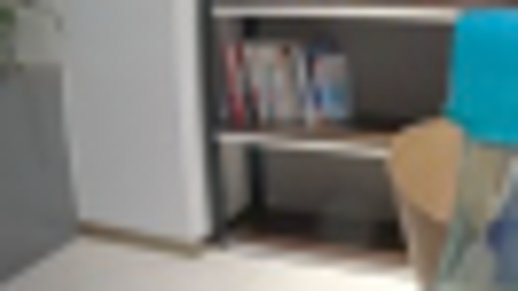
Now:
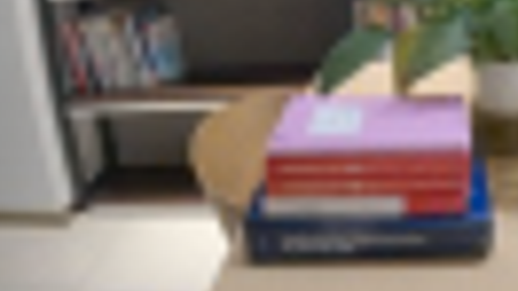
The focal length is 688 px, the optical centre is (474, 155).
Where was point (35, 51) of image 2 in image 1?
[191, 65]
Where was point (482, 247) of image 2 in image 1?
out of view
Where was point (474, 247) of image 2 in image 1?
out of view
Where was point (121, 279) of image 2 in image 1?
out of view
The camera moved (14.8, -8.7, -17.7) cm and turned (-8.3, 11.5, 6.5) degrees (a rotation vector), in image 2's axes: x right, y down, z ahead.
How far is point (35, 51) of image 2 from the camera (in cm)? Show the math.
Match in image 1: (191, 65)
Lens distortion: too large to triangulate
Estimated depth ≈ 198.2 cm
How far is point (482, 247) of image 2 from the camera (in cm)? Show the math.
Match in image 1: out of view, so can't triangulate
Estimated depth ≈ 69.6 cm
